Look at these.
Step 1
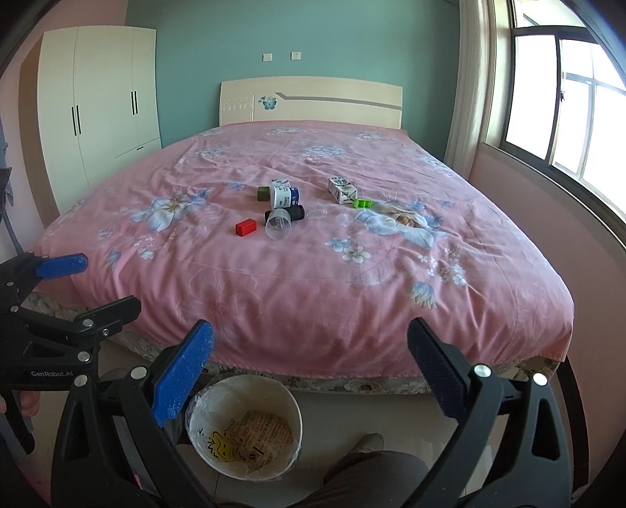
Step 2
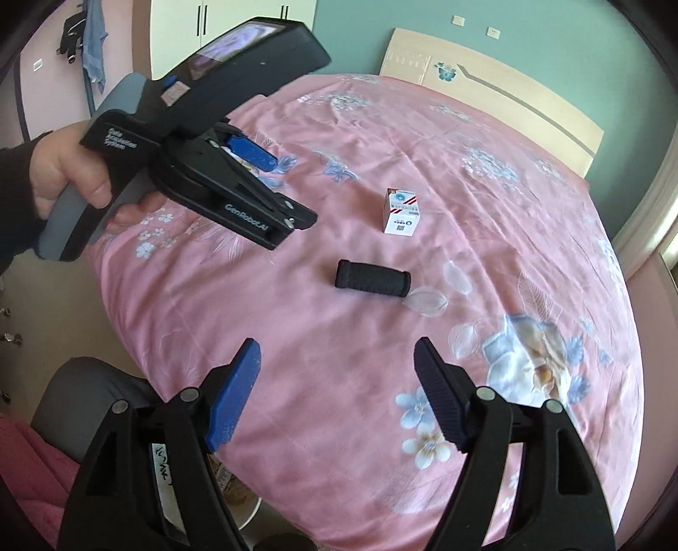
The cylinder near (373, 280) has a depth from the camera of 0.285 m.
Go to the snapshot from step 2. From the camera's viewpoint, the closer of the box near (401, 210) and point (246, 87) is point (246, 87).
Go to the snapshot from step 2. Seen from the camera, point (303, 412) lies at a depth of 0.204 m.
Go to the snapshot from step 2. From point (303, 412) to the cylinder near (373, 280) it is 0.156 m.
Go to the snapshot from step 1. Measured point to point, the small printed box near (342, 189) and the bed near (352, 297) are 0.331 m apart.
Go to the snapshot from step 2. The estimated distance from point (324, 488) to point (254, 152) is 0.302 m.
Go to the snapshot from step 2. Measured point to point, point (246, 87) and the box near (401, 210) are 0.290 m apart.
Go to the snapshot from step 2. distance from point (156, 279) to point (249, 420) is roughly 0.204 m
